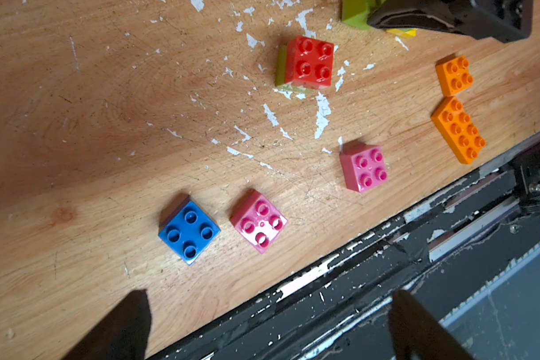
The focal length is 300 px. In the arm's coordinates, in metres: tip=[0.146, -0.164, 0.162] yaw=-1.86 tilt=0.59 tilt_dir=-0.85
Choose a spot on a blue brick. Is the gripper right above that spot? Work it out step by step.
Blue brick: pixel (188, 230)
Spot straight below the gripper: (207, 214)
Error right in the picture ≈ -0.013 m
Error up in the picture ≈ -0.010 m
Picture right, in the arm's axes = (cos(yaw), sin(yaw)) = (cos(-1.86), sin(-1.86)) = (-0.285, -0.958)
Picture up, in the arm's axes = (-sin(yaw), cos(yaw)) = (0.958, -0.285)
Move = error right * picture right + error up * picture up = -0.013 * (-0.285, -0.958) + (-0.010) * (0.958, -0.285) = (-0.006, 0.015) m
Goal = tip + move = (0.146, -0.164) + (-0.006, 0.015) = (0.140, -0.149) m
Distance to move = sqrt((-0.006)^2 + 0.015^2) = 0.016 m
Lined up (within 0.02 m)? 0.016 < 0.02, so yes
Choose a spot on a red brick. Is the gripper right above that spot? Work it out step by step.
Red brick: pixel (312, 62)
Spot straight below the gripper: (207, 214)
Error right in the picture ≈ 0.075 m
Error up in the picture ≈ 0.105 m
Picture right, in the arm's axes = (cos(yaw), sin(yaw)) = (cos(-1.86), sin(-1.86)) = (-0.285, -0.958)
Picture up, in the arm's axes = (-sin(yaw), cos(yaw)) = (0.958, -0.285)
Move = error right * picture right + error up * picture up = 0.075 * (-0.285, -0.958) + 0.105 * (0.958, -0.285) = (0.079, -0.102) m
Goal = tip + move = (0.146, -0.164) + (0.079, -0.102) = (0.225, -0.266) m
Distance to move = sqrt(0.079^2 + (-0.102)^2) = 0.129 m
Lined up (within 0.02 m)? 0.129 >= 0.02, so no
